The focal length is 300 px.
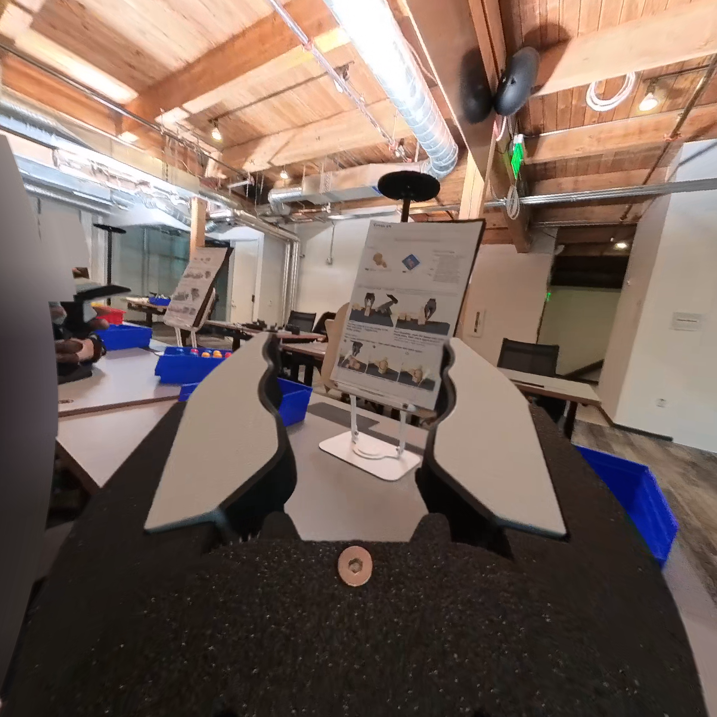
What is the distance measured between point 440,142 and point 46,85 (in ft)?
15.27

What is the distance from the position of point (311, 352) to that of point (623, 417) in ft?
13.54

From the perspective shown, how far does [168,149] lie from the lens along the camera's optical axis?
4561 millimetres

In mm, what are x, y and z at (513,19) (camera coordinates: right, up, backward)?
(1218, 2659, -2360)

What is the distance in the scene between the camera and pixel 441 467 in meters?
0.07

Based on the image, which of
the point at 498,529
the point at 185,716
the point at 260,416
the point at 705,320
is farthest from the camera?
the point at 705,320

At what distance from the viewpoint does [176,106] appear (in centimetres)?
336.8

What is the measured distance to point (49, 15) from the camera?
2.81 metres

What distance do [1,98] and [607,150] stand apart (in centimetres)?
634.0

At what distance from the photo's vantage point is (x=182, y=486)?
2.57 inches

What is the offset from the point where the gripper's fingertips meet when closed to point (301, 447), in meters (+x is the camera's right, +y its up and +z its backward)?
(-0.142, -0.230, -0.599)

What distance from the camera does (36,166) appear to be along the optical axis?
4.89m

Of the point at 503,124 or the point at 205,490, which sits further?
the point at 503,124

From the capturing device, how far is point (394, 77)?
80.57 inches

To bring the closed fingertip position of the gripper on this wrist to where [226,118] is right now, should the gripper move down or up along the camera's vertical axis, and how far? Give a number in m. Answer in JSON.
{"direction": "up", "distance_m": 3.240}

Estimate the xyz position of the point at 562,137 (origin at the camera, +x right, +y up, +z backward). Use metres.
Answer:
(2.394, 2.582, -3.523)

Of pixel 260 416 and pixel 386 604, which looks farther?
pixel 260 416

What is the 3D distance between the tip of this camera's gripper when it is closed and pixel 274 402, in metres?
0.06

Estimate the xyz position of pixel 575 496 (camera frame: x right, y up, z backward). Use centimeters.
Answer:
(4.6, -3.0, -6.4)

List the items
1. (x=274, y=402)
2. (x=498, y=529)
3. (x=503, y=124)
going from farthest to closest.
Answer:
(x=503, y=124) > (x=274, y=402) > (x=498, y=529)

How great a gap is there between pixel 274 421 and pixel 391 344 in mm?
639

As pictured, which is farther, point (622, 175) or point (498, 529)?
point (622, 175)

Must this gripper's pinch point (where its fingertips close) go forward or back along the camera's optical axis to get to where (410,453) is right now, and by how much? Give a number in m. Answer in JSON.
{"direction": "forward", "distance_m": 0.637}

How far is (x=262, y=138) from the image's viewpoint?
175.02 inches

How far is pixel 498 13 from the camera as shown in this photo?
7.508 feet

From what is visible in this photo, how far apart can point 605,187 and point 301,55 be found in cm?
443.6

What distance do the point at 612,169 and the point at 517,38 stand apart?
2.76 metres
